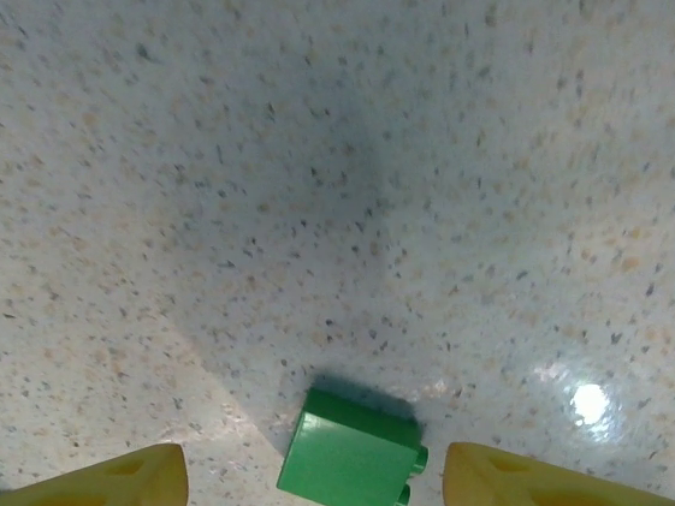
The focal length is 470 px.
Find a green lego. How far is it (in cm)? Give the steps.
Location: (351, 457)
Edge pixels: (293, 437), (408, 477)
Size in pixels = sqrt((408 - 293)^2 + (477 - 437)^2) = 122 px
Physical size: about 3.8 cm
Depth = focal length * physical size / size in pixels = 470 * 3.8 / 122 = 14.6 cm
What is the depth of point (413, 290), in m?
0.15
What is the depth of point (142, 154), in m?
0.15
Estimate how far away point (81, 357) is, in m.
0.17
